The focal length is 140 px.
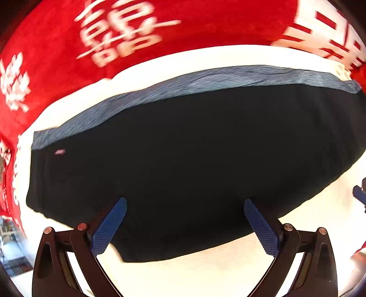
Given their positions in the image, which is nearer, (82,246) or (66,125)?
(82,246)

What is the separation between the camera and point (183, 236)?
0.387ft

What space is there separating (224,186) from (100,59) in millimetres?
294

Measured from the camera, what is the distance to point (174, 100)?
0.165 m

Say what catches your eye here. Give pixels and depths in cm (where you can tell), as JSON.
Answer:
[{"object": "red blanket", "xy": [57, 75]}, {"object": "pants", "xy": [183, 160], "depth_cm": 14.3}]

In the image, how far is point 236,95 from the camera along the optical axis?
15.6 cm

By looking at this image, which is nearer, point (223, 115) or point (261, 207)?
point (261, 207)

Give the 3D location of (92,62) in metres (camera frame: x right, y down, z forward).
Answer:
(-0.182, -0.182, 0.187)

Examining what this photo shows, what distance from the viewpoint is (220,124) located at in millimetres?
150

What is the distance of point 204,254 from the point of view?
113mm

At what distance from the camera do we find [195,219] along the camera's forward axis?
0.403 feet

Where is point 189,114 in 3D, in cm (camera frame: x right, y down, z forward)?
(0.6, -4.6, 15.8)

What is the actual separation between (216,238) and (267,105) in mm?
165

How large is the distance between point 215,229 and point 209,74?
182mm

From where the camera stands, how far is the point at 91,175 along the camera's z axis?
0.157m

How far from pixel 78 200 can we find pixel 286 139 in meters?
0.286

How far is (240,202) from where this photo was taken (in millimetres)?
121

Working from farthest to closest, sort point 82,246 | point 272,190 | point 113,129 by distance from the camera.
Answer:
1. point 113,129
2. point 272,190
3. point 82,246
